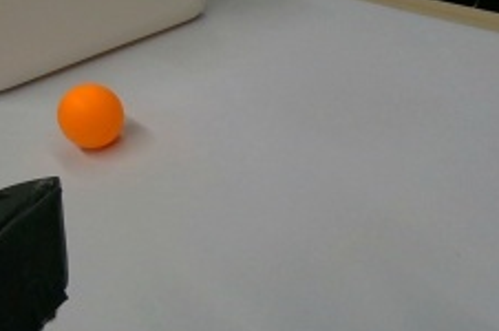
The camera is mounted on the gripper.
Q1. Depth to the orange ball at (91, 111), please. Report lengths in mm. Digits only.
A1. 286

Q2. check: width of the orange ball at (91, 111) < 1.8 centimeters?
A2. No.

